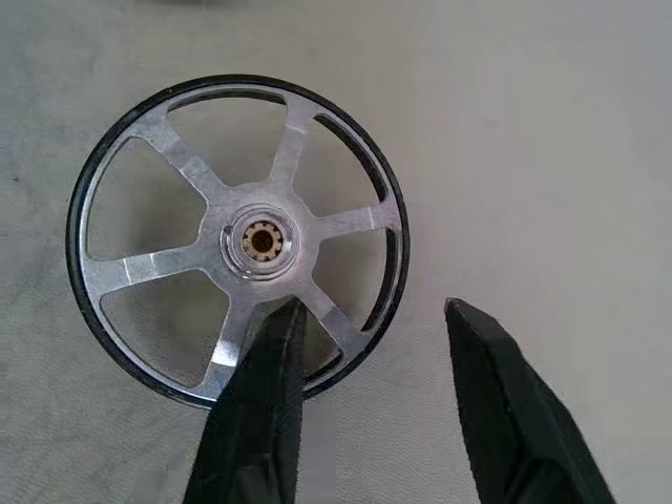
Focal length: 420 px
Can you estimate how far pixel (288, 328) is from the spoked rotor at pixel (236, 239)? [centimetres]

2.8 centimetres

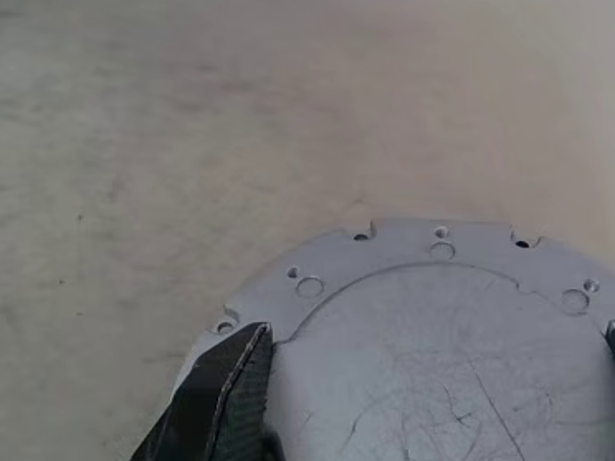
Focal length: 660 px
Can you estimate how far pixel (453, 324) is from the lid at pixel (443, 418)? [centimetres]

1.7 centimetres

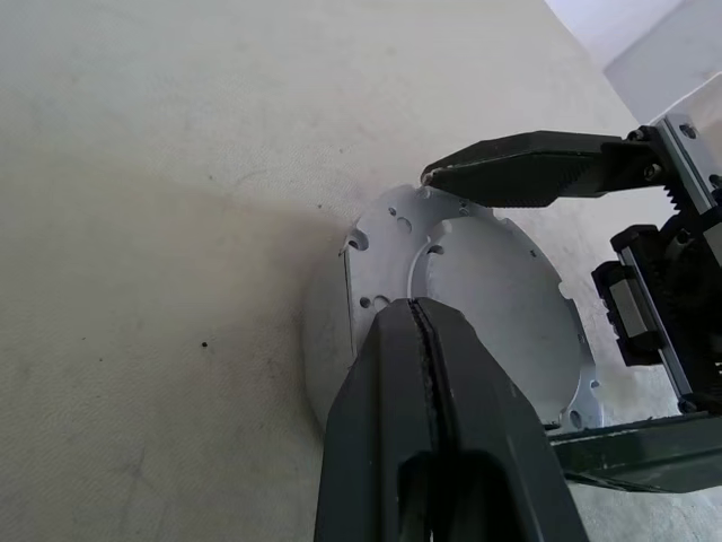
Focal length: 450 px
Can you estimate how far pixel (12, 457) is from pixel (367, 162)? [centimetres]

14.3 centimetres

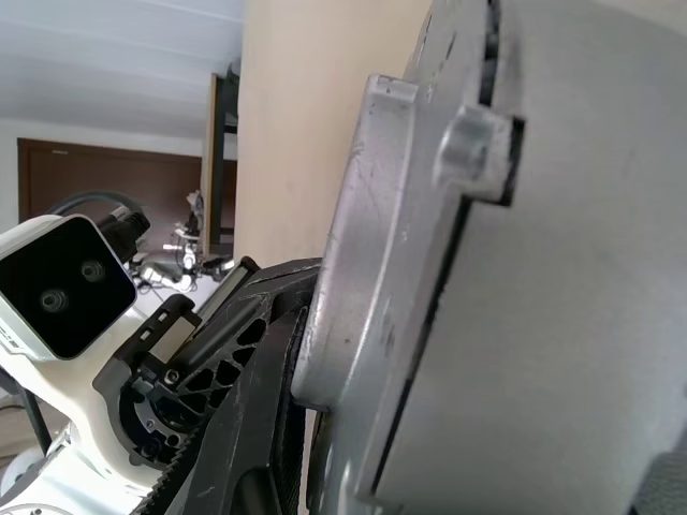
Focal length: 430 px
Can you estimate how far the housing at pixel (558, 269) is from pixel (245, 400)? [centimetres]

4.7 centimetres

